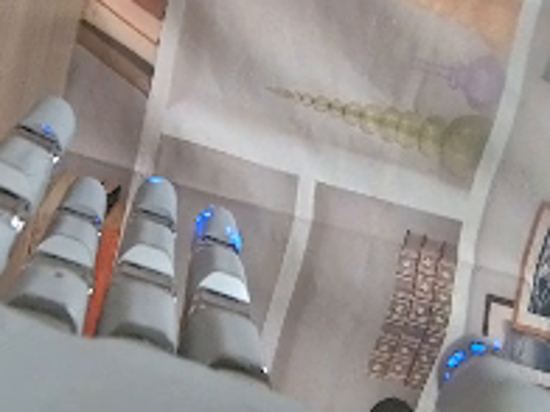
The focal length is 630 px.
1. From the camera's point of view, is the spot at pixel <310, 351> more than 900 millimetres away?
nope
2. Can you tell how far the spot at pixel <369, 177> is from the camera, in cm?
about 57.9 centimetres
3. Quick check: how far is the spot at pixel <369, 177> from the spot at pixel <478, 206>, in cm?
about 10.6 centimetres
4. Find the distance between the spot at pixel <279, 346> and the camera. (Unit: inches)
about 23.0 inches
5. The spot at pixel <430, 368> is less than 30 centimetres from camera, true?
nope
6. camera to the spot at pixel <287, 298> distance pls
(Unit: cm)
about 57.6 centimetres
